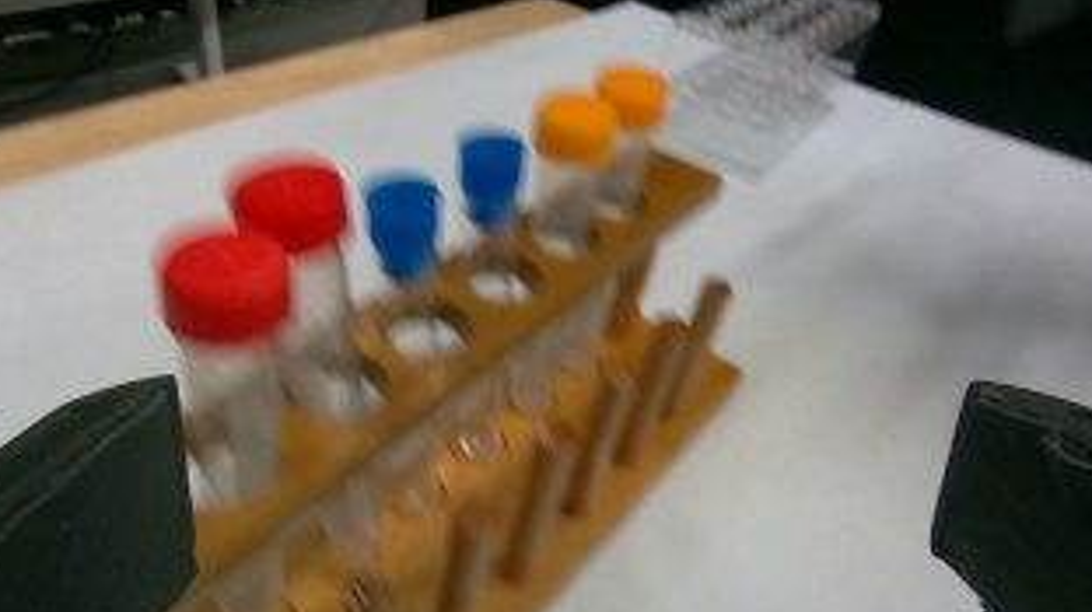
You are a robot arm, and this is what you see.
Input: How far should the jaws open to grab the orange cap @ (575,117) (centimeters)? Leave out the unit.
Output: 1.9
Input: Could you estimate how far the orange cap @ (575,117) is from the camera (centimeters)? Leave out the unit.
Output: 18.9
